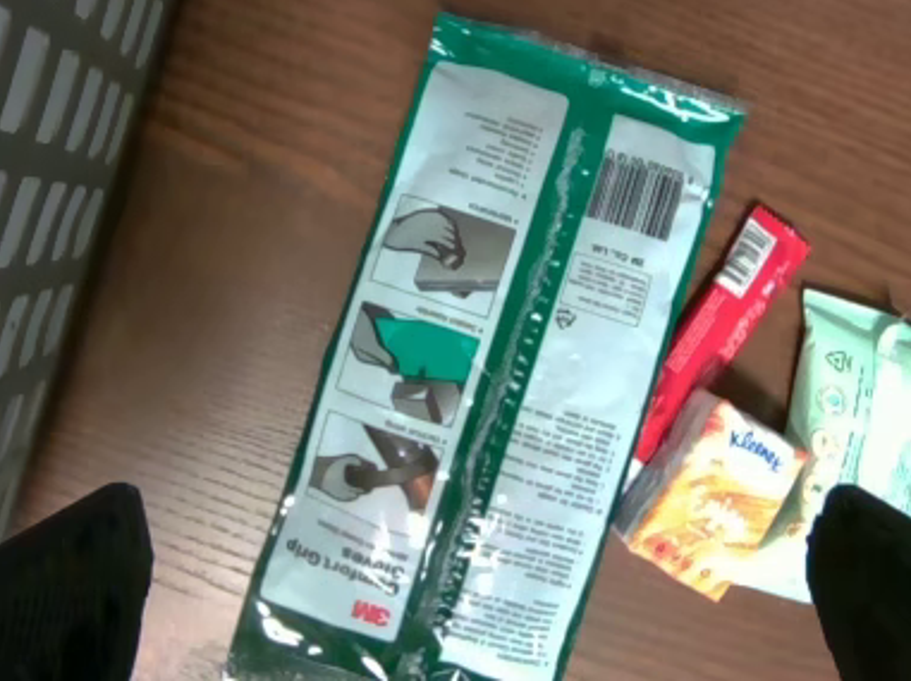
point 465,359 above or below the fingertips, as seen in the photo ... Above.
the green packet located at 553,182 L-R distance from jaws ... Right 3 centimeters.
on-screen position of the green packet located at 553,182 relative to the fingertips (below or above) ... Above.
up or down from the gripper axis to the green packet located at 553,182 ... Down.
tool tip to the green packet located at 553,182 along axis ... 23 centimeters.
